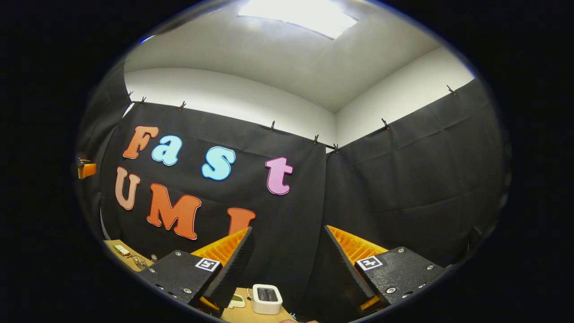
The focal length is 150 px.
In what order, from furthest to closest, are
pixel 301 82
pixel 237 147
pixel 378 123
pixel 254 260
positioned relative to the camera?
pixel 301 82
pixel 378 123
pixel 237 147
pixel 254 260

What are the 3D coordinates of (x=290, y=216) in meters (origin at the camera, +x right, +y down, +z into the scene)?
(0.015, 0.346, 0.803)

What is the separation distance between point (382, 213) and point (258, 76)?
2.085m

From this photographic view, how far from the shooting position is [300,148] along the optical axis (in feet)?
3.155

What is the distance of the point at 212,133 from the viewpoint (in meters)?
0.825

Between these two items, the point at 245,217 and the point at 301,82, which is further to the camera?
the point at 301,82

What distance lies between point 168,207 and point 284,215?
684 mm

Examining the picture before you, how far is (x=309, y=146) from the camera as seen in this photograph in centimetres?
99.9

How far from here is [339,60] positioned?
1.088m

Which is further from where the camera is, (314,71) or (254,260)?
(314,71)

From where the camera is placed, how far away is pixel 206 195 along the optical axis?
66.5 cm

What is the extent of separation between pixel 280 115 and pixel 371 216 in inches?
61.32

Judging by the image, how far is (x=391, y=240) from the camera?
1.380 feet

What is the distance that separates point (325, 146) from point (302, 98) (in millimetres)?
1243

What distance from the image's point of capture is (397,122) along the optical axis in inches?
23.05

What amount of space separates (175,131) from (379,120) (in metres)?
1.724

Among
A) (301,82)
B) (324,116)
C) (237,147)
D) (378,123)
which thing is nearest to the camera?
(237,147)

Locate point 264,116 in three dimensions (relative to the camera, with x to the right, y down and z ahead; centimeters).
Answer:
(-27.8, -65.0, 160.0)

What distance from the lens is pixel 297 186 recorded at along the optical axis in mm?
874

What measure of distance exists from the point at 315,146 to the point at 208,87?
1.569 meters

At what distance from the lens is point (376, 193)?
616 millimetres

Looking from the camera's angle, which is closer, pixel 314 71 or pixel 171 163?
pixel 171 163

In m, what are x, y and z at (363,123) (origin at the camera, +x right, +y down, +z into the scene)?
(0.819, -0.509, 1.339)
